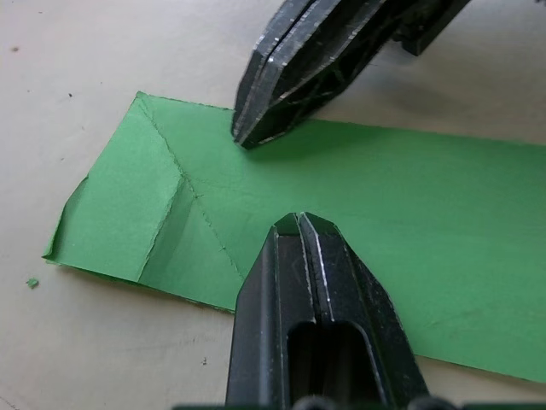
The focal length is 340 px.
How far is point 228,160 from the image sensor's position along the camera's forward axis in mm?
112

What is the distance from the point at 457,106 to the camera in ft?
0.39

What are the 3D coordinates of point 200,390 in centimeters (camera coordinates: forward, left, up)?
(8.3, 1.8, -4.7)

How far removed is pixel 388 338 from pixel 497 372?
4.3 centimetres

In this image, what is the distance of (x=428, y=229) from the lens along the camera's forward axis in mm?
95

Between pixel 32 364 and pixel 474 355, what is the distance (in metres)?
0.11

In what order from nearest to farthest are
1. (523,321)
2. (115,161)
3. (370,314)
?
1. (370,314)
2. (523,321)
3. (115,161)

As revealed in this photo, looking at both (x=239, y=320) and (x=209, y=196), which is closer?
(x=239, y=320)

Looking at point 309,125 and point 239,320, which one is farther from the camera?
point 309,125

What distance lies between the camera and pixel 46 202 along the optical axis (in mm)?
111

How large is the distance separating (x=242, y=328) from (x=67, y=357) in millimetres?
60

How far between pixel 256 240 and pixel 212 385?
39 millimetres

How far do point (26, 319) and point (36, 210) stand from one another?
3.6cm

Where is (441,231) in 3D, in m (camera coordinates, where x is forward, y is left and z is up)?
(0.094, -0.047, -0.008)

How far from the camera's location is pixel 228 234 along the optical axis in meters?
0.10

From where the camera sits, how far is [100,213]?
0.10 meters

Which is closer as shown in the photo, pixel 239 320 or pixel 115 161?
pixel 239 320

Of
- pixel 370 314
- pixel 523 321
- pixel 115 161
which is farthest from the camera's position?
pixel 115 161

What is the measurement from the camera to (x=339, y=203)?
0.10 m

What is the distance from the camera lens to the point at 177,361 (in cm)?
8.7

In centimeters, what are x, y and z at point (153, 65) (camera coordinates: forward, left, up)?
(14.5, 5.2, 6.0)

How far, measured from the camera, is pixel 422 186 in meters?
0.10

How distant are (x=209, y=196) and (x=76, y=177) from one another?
0.163 ft
